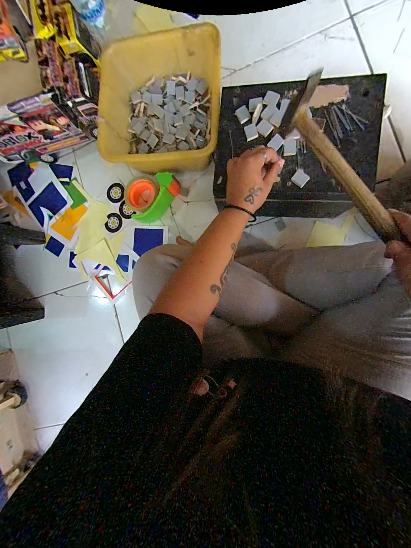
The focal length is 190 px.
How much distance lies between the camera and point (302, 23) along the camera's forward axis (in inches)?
18.10

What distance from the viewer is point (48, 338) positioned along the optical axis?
63.2cm

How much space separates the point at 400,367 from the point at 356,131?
379 millimetres

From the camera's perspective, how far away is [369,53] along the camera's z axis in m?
0.43

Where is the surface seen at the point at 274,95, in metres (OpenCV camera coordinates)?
(0.124, -0.323, 0.337)

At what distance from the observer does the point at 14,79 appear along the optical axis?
19.55 inches

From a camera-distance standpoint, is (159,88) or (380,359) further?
(159,88)

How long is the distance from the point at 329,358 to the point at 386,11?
77.9 centimetres

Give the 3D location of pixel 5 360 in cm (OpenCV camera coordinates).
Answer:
(-62.5, 27.1, 58.3)

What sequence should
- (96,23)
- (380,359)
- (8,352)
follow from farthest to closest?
(8,352), (96,23), (380,359)

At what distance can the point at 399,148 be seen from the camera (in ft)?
1.37

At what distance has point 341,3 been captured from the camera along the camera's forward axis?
0.44 meters

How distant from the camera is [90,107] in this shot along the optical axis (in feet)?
1.53

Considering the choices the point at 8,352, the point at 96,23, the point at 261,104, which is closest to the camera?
the point at 261,104

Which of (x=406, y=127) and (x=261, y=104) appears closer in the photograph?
(x=261, y=104)

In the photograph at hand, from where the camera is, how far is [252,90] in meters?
0.34

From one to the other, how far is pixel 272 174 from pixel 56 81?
49.6cm

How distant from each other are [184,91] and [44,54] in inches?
11.85

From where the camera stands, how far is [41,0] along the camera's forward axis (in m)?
0.40

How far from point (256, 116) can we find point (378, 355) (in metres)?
0.43

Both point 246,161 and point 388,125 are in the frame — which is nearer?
point 246,161

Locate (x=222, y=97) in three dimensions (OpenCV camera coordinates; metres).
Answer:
(0.033, -0.338, 0.358)

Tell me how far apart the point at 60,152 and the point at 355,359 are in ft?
2.92
